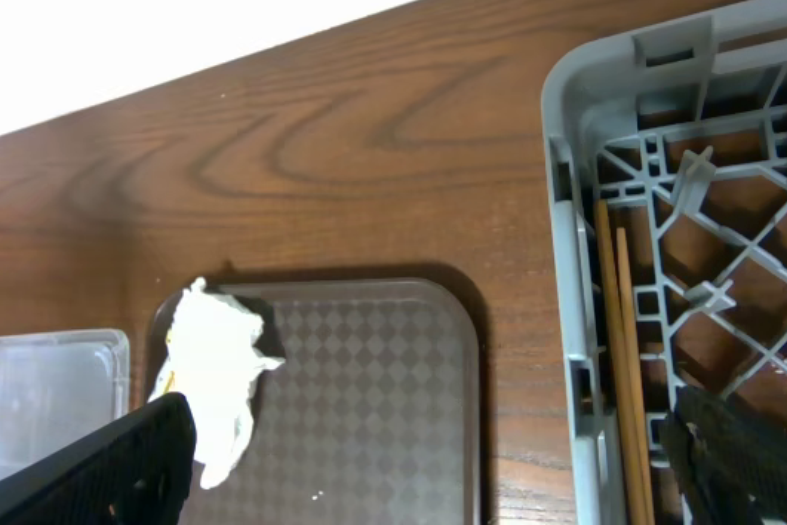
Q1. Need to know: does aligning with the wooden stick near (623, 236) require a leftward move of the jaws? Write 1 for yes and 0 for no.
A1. 0

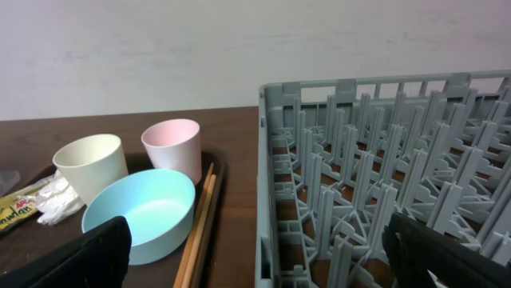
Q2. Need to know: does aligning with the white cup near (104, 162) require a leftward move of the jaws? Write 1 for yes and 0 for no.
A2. 1

